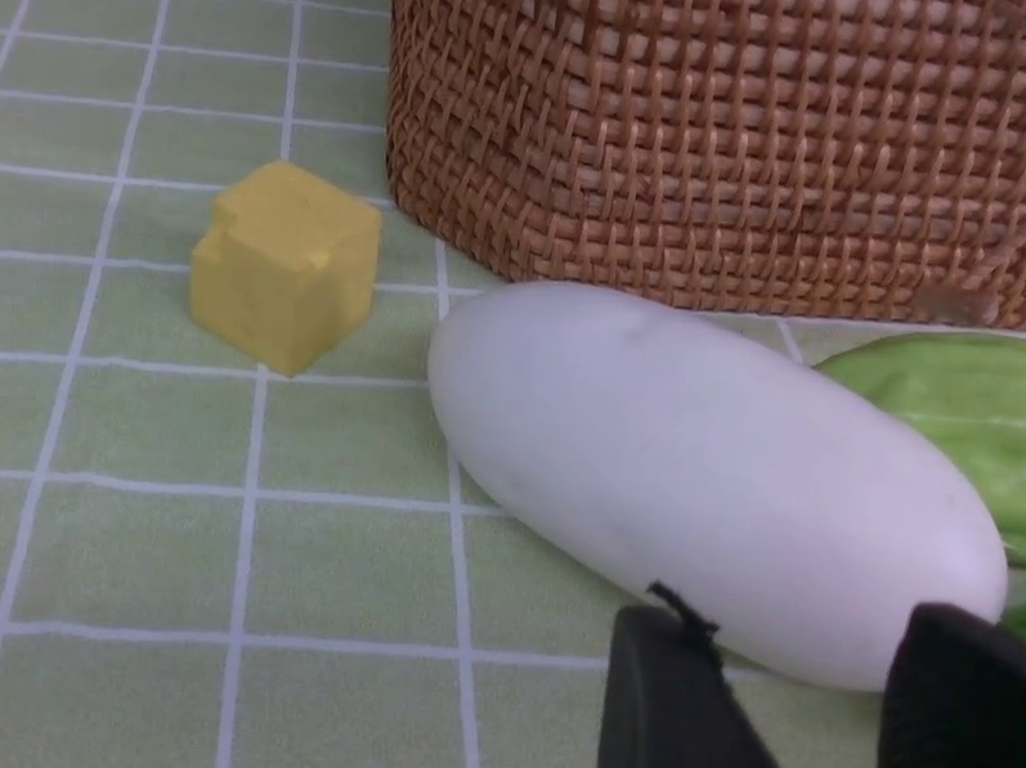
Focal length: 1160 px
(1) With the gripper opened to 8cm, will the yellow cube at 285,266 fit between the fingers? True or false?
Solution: true
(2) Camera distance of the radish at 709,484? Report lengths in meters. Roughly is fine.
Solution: 0.21m
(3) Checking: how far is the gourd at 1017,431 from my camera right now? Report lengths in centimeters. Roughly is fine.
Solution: 24cm
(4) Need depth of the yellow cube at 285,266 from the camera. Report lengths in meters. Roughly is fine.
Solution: 0.27m
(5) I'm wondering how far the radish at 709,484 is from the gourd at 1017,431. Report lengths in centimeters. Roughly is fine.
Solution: 7cm
